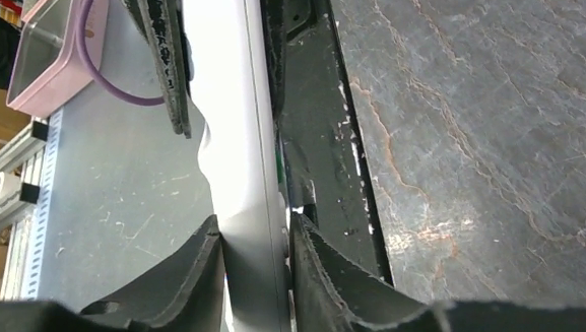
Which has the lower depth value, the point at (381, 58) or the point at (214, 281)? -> The point at (214, 281) sits closer.
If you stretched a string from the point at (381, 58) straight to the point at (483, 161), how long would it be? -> That's roughly 4.4 inches.
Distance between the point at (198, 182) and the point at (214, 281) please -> Around 12.1 inches, point to point.
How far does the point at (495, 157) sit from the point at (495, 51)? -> The distance is about 2.7 inches.
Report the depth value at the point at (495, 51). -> I'd estimate 11.0 inches.
